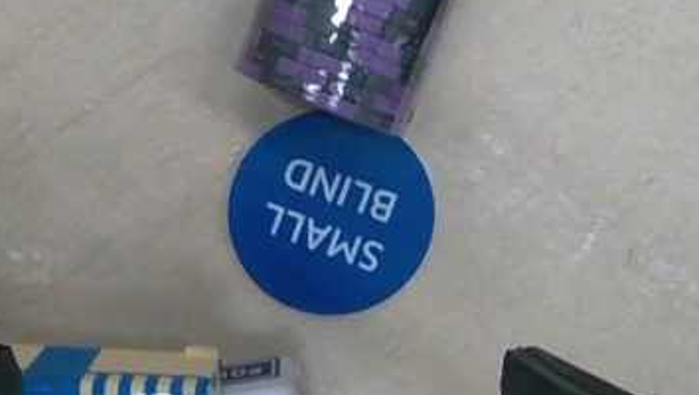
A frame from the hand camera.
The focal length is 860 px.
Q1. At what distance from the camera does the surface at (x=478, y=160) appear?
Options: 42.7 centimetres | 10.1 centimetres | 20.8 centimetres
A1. 20.8 centimetres

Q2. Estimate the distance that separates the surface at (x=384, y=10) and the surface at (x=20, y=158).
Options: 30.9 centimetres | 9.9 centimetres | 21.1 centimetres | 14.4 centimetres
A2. 9.9 centimetres

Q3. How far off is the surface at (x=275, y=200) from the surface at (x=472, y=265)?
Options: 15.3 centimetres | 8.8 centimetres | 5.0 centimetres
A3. 5.0 centimetres

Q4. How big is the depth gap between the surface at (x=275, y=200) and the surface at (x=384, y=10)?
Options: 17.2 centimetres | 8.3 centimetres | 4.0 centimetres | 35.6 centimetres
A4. 4.0 centimetres

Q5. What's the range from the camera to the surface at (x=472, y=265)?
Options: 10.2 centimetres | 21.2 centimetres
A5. 21.2 centimetres

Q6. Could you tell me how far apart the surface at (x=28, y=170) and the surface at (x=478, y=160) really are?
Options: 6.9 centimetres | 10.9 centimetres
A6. 10.9 centimetres

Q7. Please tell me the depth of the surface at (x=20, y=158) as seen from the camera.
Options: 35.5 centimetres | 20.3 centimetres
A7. 20.3 centimetres

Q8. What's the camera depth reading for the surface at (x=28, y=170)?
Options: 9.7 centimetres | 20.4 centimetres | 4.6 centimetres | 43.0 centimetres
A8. 20.4 centimetres

